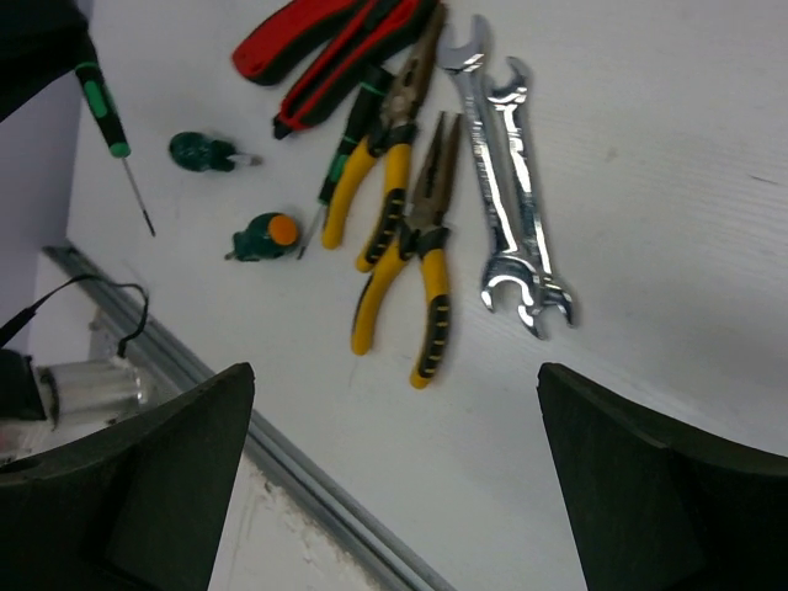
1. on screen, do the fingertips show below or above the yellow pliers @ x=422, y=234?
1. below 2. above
1
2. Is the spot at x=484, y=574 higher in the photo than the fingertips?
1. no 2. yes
1
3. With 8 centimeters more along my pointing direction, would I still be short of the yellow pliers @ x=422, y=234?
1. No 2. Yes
2
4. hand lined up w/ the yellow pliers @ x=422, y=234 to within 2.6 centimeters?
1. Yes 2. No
2
